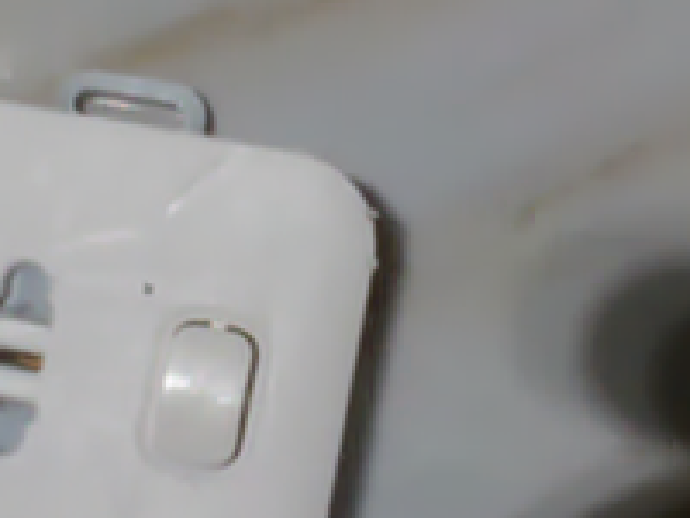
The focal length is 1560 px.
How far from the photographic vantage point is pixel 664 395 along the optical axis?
22.7 centimetres

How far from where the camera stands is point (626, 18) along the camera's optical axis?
229mm

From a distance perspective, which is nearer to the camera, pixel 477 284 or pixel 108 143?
pixel 108 143

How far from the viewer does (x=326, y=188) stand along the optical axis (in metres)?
0.198

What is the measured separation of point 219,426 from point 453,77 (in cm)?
6.5

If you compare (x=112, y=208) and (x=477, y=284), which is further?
(x=477, y=284)

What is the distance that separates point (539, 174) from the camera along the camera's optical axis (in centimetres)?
22.8

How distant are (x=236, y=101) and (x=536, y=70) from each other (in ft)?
0.143

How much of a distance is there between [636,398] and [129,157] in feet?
0.269

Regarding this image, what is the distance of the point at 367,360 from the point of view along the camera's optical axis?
226 mm

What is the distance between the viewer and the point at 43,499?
0.640ft

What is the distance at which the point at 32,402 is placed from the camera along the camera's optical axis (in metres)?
0.196

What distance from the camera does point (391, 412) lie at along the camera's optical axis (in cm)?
22.6

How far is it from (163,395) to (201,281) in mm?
15

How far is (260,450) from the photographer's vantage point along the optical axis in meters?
0.197

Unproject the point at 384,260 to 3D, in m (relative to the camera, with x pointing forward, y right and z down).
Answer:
(0.227, 0.006, 0.000)

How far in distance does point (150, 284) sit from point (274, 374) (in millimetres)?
19

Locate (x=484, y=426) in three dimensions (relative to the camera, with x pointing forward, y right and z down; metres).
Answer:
(0.226, 0.020, 0.024)

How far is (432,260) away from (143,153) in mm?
51

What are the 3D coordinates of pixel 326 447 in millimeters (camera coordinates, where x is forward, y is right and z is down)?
(198, -2, 24)
